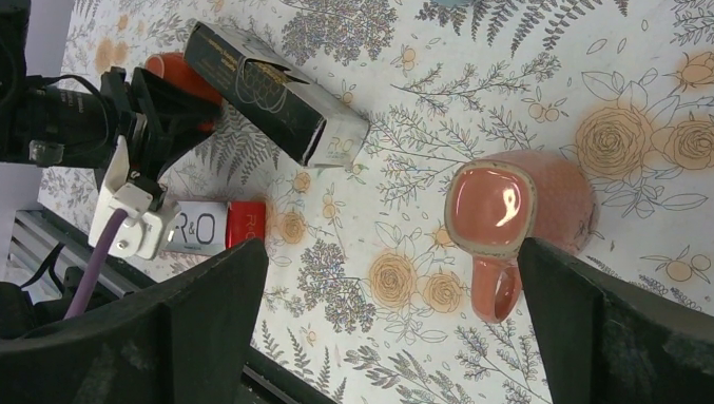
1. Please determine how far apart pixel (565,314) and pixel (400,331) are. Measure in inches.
9
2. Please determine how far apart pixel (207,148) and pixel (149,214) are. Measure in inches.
7
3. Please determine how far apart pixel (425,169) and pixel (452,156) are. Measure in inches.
1
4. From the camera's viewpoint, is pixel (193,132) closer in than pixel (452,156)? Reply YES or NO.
NO
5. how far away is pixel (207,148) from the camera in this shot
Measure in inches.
18
